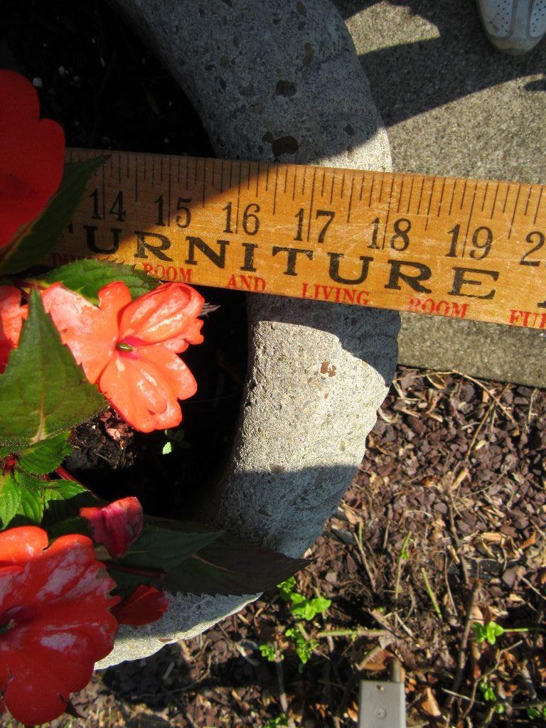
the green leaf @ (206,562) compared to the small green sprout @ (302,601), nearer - The green leaf.
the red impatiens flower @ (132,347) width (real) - 57 millimetres.
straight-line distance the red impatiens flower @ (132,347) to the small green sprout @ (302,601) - 244 millimetres.
